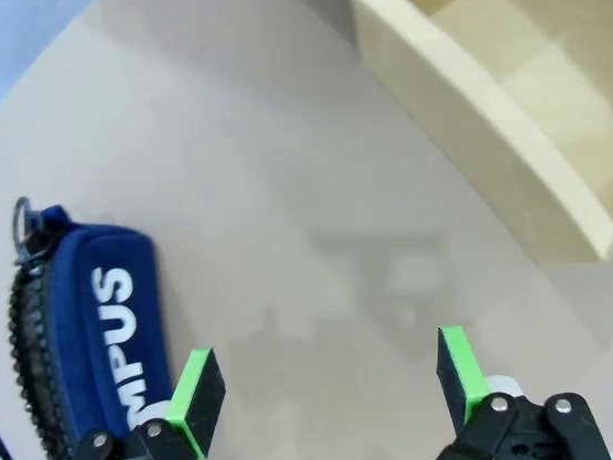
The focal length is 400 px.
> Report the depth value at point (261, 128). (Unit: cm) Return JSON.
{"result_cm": 27.1}
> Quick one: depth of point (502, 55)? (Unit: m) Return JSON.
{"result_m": 0.245}
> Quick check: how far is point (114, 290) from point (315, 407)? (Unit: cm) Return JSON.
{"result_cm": 14.9}
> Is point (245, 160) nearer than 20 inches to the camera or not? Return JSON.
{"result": true}
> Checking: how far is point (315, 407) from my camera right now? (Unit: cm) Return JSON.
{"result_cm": 24.3}
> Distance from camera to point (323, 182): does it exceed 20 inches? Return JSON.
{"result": false}
